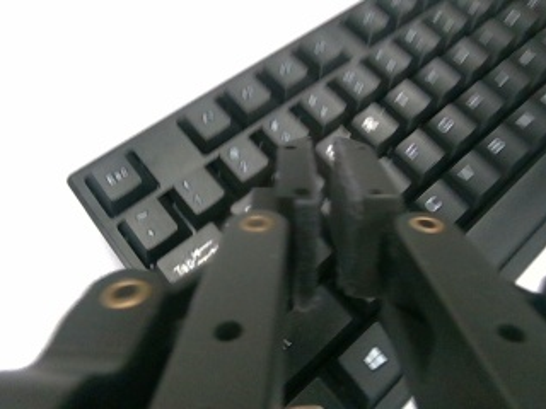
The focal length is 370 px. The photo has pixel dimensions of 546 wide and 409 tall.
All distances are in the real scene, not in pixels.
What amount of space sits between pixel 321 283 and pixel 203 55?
0.400 feet

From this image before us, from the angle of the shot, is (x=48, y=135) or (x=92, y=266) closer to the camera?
(x=92, y=266)

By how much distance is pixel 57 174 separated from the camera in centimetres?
15.3

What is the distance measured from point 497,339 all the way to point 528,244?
94 millimetres

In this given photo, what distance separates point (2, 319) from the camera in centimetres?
13.1

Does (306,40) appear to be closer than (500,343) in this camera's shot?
No

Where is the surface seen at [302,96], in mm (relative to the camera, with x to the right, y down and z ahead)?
(12, -43, 144)

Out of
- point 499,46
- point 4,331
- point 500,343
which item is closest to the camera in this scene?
point 500,343

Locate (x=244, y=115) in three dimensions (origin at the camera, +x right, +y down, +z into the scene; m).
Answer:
(-0.010, -0.034, 0.141)

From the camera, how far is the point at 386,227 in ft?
0.268

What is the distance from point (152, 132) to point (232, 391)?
11.6 centimetres

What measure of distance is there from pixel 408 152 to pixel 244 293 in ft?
0.324

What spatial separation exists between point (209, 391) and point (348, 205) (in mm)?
53

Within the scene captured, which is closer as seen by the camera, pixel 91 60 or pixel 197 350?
pixel 197 350

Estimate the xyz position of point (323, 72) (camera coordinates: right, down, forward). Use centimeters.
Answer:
(2.1, -5.5, 15.2)

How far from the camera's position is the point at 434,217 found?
7.8 centimetres

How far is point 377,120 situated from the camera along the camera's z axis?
0.141m

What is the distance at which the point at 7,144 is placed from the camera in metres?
0.159

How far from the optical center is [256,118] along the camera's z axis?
143 mm

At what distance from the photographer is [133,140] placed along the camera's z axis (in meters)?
0.140

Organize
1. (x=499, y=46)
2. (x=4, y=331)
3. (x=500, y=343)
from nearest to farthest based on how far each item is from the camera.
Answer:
(x=500, y=343)
(x=4, y=331)
(x=499, y=46)

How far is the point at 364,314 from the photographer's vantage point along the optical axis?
115mm

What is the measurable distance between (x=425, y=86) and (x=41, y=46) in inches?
6.92
